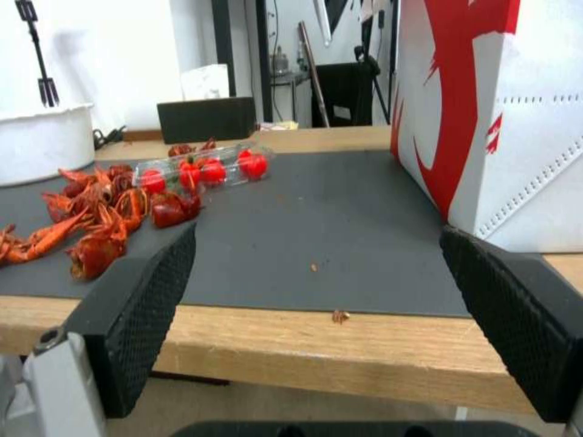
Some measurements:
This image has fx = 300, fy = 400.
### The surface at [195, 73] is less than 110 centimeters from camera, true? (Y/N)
Y.

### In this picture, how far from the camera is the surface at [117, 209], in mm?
350 millimeters.

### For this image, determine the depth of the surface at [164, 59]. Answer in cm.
79.8 centimeters.

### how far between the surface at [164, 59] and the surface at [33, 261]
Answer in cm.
62.5 centimeters.

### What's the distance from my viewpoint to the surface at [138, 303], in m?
0.078 meters.

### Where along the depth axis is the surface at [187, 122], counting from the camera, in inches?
29.5 inches.

